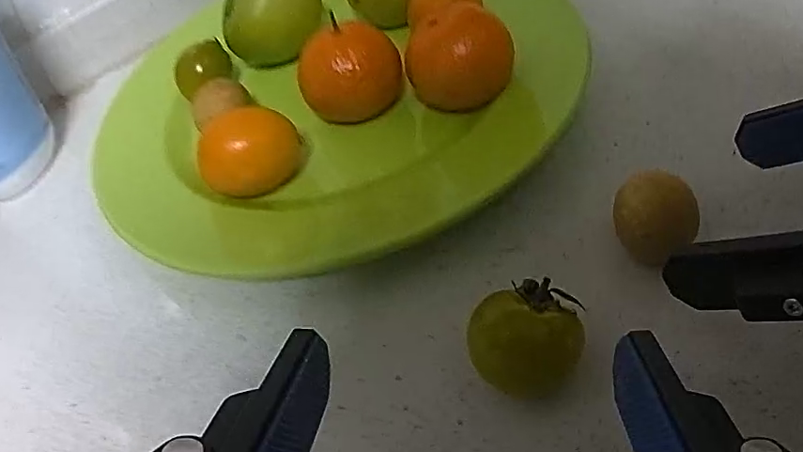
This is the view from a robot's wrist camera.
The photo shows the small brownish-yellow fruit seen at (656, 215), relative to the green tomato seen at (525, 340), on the right.
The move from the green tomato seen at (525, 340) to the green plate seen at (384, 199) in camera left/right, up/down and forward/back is 0.041 metres to the left, 0.034 metres up and 0.051 metres forward.
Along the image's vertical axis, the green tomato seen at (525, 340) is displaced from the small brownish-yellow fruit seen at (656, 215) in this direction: down.
